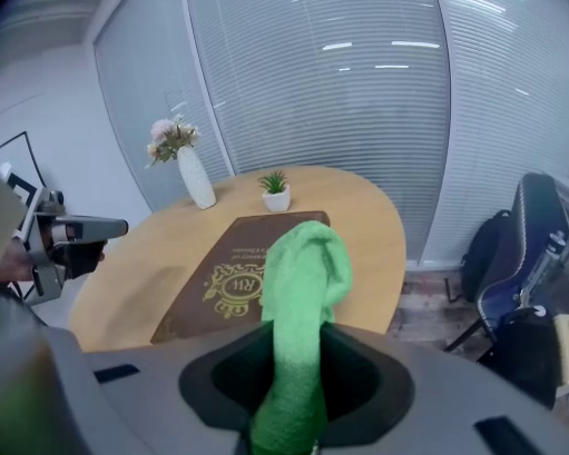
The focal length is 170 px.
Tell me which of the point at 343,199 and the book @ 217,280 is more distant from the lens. The point at 343,199
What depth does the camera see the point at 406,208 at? 73.6 centimeters
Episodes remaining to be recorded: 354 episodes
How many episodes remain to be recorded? 354 episodes
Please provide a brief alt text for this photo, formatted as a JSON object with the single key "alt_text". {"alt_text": "A gripper holds a cloth in front of a wooden table with a book, a small potted plant and a vase of flowers, in a room with closed blinds."}
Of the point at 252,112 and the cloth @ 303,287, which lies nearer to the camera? The cloth @ 303,287
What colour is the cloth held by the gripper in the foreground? Light green
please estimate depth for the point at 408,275 90.6 centimeters
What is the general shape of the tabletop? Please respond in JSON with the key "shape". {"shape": "rounded"}
